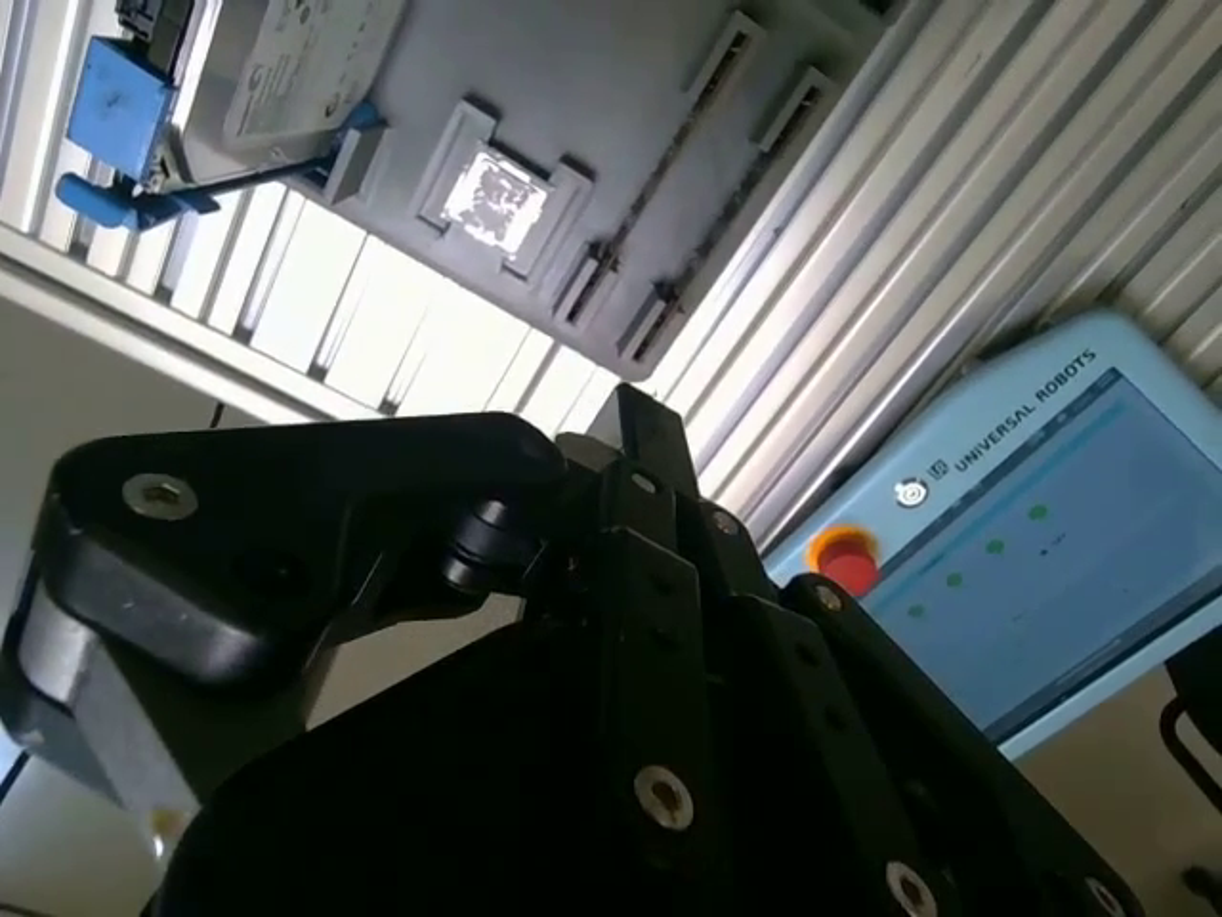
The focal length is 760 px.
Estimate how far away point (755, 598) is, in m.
0.100
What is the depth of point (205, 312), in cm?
36.8
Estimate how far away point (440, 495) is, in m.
0.097
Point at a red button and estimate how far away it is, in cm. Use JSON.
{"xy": [846, 562], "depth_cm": 37.8}
